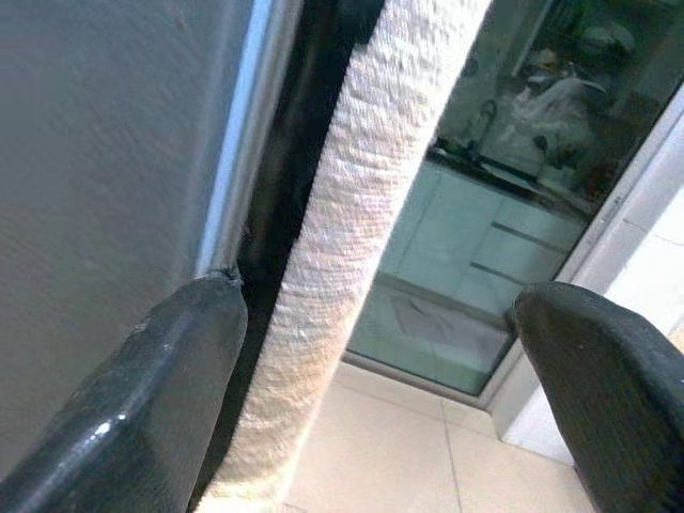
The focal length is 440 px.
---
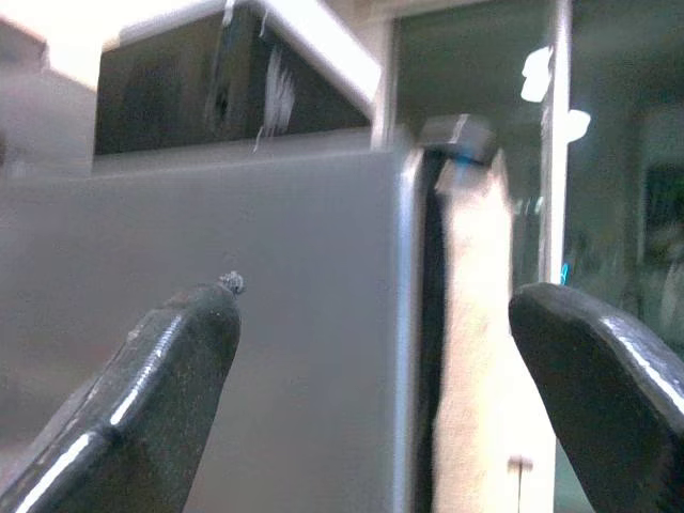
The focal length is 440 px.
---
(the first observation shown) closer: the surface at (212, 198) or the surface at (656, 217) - The surface at (212, 198)
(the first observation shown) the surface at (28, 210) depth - 10 centimetres
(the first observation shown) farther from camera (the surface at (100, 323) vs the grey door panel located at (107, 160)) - The surface at (100, 323)
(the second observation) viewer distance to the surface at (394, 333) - 23 centimetres
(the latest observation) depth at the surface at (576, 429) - 8 centimetres
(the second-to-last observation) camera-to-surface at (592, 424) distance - 7 centimetres
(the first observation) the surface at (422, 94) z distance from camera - 9 centimetres
